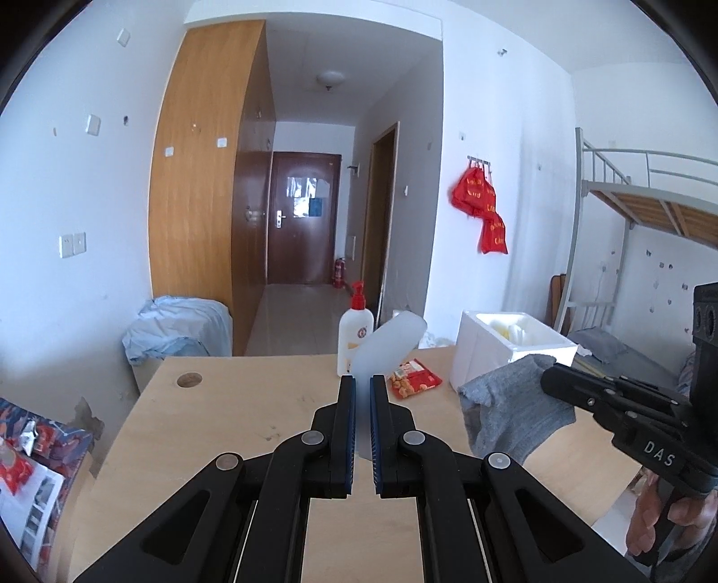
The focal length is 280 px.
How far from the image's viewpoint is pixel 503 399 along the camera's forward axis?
153 millimetres

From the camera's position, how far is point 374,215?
297.7 cm

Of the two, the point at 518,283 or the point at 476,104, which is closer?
the point at 476,104

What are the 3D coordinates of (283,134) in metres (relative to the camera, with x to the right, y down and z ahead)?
(-1.136, -2.604, 3.332)

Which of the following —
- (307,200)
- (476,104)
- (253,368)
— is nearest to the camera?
(253,368)

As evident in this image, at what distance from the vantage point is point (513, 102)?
144.0cm

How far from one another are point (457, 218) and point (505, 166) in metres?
0.62

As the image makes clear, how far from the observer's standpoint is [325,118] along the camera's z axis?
10.472ft

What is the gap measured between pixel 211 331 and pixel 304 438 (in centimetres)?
147.0

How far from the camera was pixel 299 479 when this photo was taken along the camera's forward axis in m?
0.06

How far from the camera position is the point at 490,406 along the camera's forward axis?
0.15m

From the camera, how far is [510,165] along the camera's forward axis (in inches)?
63.99

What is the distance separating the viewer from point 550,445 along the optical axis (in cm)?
35.9

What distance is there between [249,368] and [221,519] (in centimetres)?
55.7

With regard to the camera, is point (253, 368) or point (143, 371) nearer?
point (253, 368)

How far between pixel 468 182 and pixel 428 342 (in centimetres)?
115.1

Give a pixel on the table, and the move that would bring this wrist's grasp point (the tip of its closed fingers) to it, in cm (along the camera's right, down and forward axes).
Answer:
(234, 422), offset (-20.9, 14.7, 26.5)

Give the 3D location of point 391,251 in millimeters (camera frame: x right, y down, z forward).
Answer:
(267, -533, 2394)
